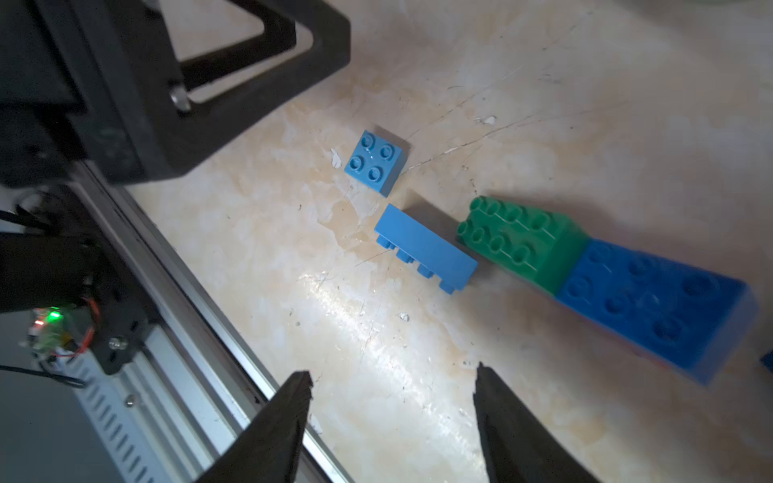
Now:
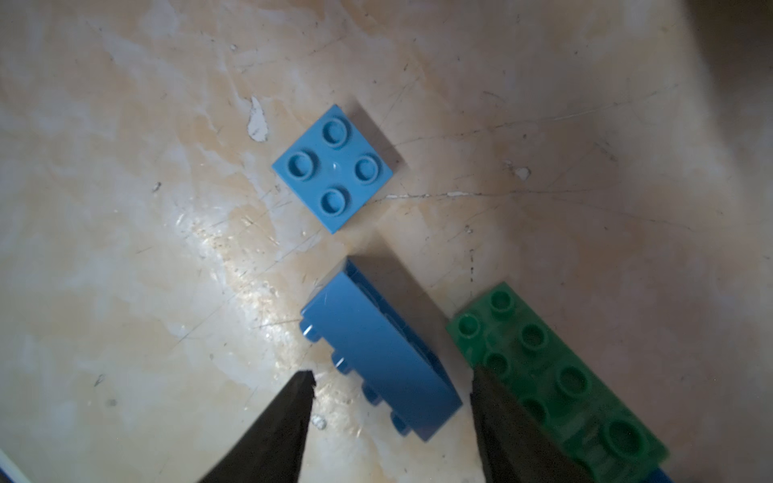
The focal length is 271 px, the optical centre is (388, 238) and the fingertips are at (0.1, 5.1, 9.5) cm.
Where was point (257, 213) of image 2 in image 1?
[345, 203]
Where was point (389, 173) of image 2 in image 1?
[399, 150]
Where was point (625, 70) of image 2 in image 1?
[542, 26]
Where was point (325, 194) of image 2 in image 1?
[369, 171]
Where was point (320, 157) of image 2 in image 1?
[363, 156]
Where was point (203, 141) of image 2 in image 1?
[314, 178]
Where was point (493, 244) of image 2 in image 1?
[485, 170]
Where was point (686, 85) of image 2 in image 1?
[596, 8]
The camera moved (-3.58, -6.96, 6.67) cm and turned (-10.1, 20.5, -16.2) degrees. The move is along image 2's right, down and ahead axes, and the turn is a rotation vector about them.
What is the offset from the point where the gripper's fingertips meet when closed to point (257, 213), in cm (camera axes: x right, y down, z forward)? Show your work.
Match in image 1: (345, 203)
Lens distortion: small
Without the rotation = (345, 203) rotated by (10.1, -20.5, 16.2) degrees = (253, 117)
Shift in y = 117 - 213 = -96 px
Pixels from centre = 117 - 238 = -121 px
Depth = (focal length * move down - pixels from centre * move ahead) / shift = (271 * (-6.96) - (-121) * 6.67) / (-96) = (-1886.16 - (-807.07)) / (-96) = -1079.09 / (-96) = 11.2 cm
Right of the camera = (x - centre x) * depth / focal length = (257 - 388) * 11.2 / 271 = -5.4 cm
Down from the camera = (y - centre y) * depth / focal length = (213 - 238) * 11.2 / 271 = -1.0 cm
From the fingertips = (right, down, depth) - fingertips = (-5.4, -1.0, 11.2) - (0.1, 5.1, 9.5) = (-5.5, -6.1, 1.7) cm
Would closing now pinch that exact spot? no
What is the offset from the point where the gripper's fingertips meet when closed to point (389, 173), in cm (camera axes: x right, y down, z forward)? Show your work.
Match in image 1: (399, 150)
Lens distortion: small, but non-square pixels can throw off triangulation
Depth ~ 10.2 cm
Right of the camera ~ 0.0 cm
Down from the camera ~ -2.3 cm
From the fingertips = (right, down, depth) - fingertips = (0.0, -2.3, 10.2) - (0.1, 5.1, 9.5) = (-0.1, -7.4, 0.7) cm
Would closing now pinch that exact spot? no
